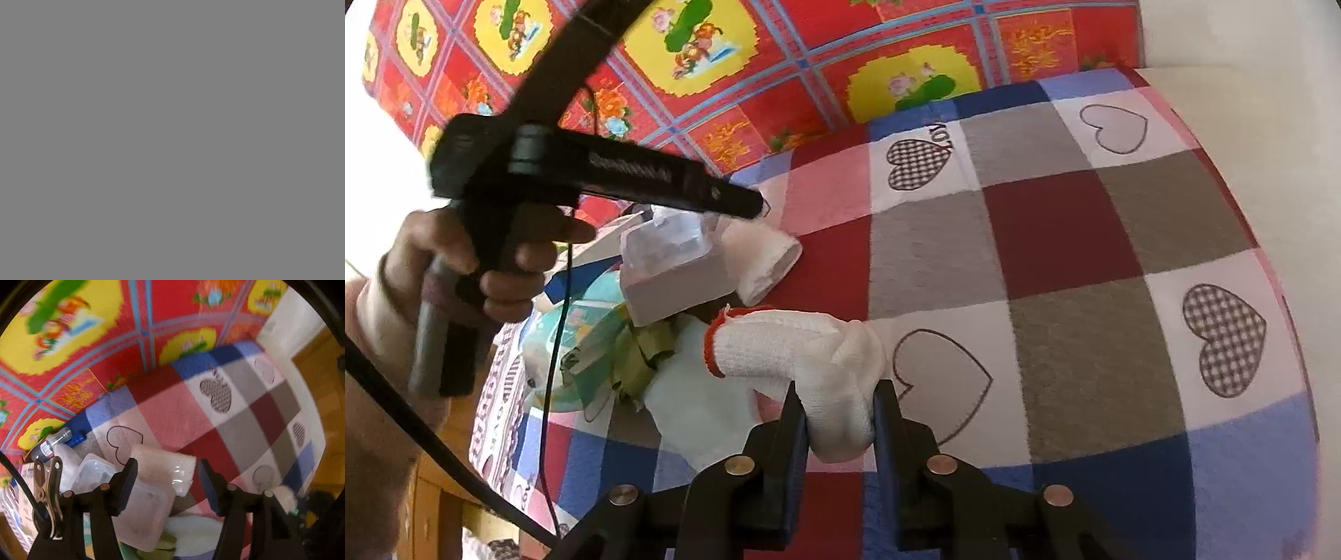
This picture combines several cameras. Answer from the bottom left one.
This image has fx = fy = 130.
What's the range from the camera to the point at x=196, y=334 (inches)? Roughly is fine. About 6 in.
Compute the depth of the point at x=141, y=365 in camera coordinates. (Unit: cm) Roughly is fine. Close to 17 cm.
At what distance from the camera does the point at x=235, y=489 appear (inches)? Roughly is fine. Roughly 3 in from the viewpoint.
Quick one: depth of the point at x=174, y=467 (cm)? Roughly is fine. 15 cm or so.
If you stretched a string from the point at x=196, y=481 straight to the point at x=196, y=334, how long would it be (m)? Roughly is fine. Approximately 0.21 m.
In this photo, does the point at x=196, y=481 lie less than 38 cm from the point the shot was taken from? Yes
